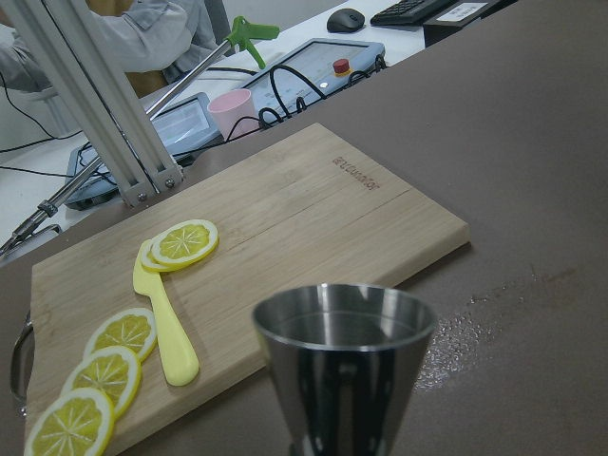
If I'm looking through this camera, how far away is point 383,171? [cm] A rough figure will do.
It's about 39cm away.
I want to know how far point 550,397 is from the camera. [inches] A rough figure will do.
I'd estimate 9in.
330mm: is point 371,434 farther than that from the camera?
No
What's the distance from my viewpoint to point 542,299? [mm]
Somewhere near 275mm.
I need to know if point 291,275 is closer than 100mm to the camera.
No
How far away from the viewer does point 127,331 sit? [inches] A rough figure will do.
I'd say 13in.
